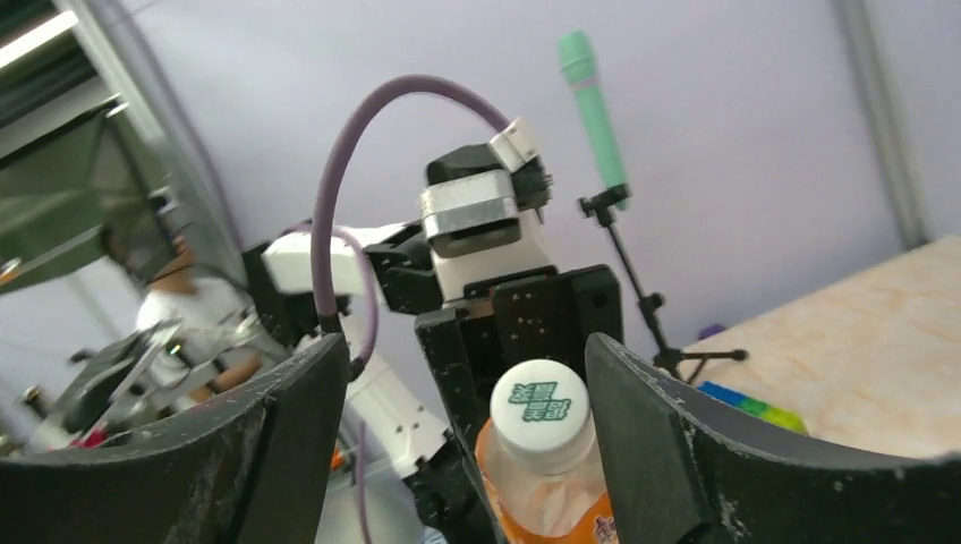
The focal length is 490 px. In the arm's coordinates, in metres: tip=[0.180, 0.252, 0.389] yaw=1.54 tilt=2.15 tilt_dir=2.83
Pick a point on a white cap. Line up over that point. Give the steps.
White cap: pixel (542, 422)
Spot straight below the gripper: (529, 477)
Offset right in the picture: about 0.012 m
Offset up in the picture: about -0.013 m (as if seen from straight overhead; perspective puts the point's pixel above the landing spot)
Picture right, in the arm's axes = (cos(yaw), sin(yaw)) = (cos(1.54), sin(1.54)) = (0.031, 1.000)
Picture up, in the arm's axes = (-sin(yaw), cos(yaw)) = (-1.000, 0.031)
Move = offset right * picture right + offset up * picture up = 0.012 * (0.031, 1.000) + (-0.013) * (-1.000, 0.031) = (0.013, 0.012) m
New position = tip + move = (0.180, 0.252) + (0.013, 0.012) = (0.193, 0.264) m
Distance to move = sqrt(0.013^2 + 0.012^2) = 0.018 m
Lined up before the move (within 0.02 m)? 0.018 < 0.02, so yes
